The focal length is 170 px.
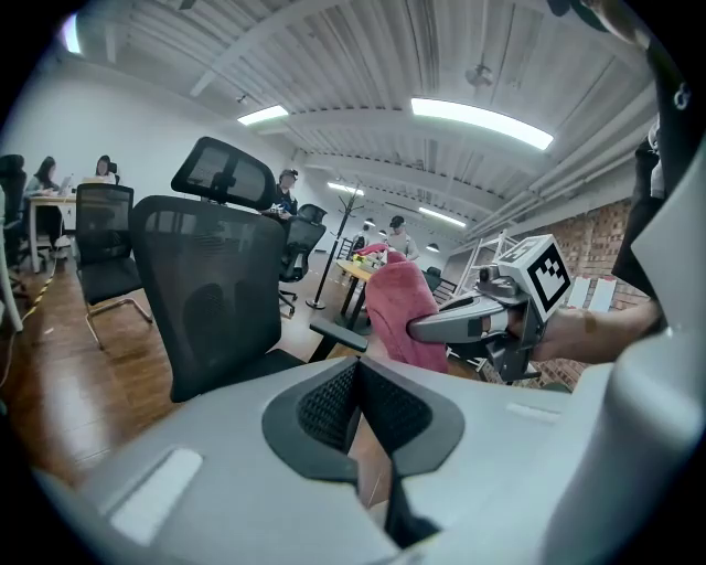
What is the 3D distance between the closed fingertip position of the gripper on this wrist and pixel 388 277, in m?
0.108

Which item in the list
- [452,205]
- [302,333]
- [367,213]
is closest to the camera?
[302,333]

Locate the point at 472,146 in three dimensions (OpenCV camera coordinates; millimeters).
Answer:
(1320, -1504, 1331)

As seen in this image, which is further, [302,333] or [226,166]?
[302,333]

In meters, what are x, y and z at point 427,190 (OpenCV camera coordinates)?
(1.442, -1.789, 2.930)

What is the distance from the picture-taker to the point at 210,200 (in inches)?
12.80

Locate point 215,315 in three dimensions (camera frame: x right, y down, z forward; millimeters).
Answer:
(-344, 86, 339)

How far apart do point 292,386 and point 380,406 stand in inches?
1.98

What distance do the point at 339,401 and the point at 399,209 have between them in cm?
527.2

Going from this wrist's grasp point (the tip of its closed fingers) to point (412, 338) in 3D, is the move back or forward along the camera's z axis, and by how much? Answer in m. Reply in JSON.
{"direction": "forward", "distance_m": 0.068}

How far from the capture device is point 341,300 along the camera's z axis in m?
2.559

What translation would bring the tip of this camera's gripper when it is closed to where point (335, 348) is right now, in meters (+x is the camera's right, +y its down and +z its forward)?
(-0.187, 0.593, 1.408)

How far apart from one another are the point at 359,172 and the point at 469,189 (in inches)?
91.42

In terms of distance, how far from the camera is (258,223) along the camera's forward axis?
1.431 ft

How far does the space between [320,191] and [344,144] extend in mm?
1941

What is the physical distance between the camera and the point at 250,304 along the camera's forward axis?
44.6cm

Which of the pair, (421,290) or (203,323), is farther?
(203,323)

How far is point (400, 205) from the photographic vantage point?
14.916 feet

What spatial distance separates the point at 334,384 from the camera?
0.081m

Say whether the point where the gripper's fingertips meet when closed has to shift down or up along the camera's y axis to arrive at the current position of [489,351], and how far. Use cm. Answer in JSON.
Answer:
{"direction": "down", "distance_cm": 2.7}

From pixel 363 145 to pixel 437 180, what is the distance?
159.0 cm

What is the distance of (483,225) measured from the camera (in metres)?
3.135

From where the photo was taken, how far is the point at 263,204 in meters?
0.436

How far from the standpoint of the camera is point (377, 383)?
0.084 m

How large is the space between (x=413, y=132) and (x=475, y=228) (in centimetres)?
307.1

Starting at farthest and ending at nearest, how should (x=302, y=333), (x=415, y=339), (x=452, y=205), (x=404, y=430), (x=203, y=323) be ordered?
(x=452, y=205) → (x=302, y=333) → (x=203, y=323) → (x=415, y=339) → (x=404, y=430)

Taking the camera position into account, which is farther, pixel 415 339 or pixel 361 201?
pixel 361 201
